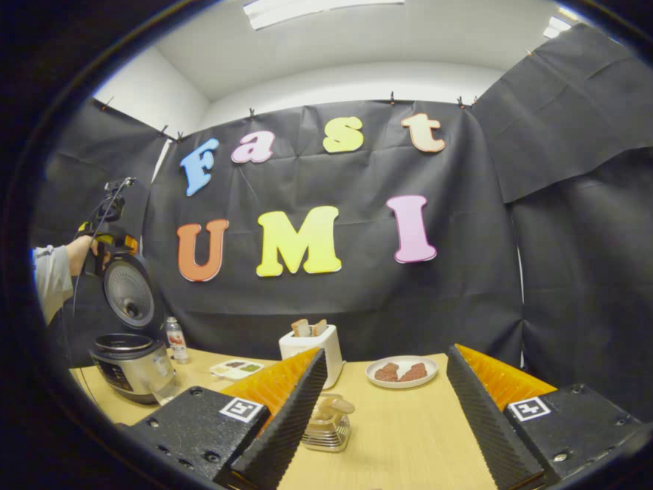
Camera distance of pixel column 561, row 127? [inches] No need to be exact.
The camera is 16 inches from pixel column 561, row 127.

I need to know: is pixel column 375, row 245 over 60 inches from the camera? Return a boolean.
False

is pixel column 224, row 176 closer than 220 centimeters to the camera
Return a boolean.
True

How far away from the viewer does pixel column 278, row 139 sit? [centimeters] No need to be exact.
Depth: 111 centimeters.

